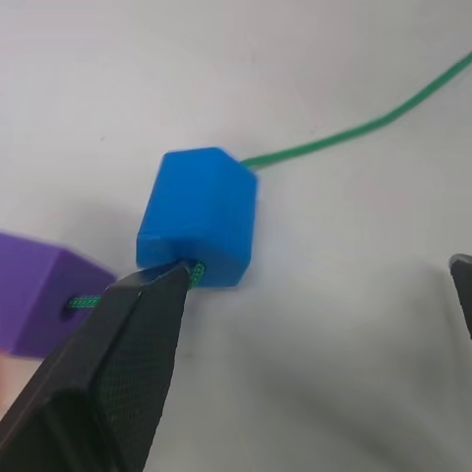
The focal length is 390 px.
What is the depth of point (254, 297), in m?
0.121
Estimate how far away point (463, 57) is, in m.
0.153
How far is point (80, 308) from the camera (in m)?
0.109
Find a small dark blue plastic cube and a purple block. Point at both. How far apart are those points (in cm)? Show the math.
Small dark blue plastic cube: pixel (200, 215), depth: about 10.1 cm
Purple block: pixel (25, 279), depth: about 9.8 cm
Gap across the image: about 4.7 cm
Depth gap = 10.1 - 9.8 = 0.3 cm
Straight-line distance = sqrt(gap across the image^2 + depth gap^2) = sqrt(4.7^2 + 0.3^2) = 4.7 cm
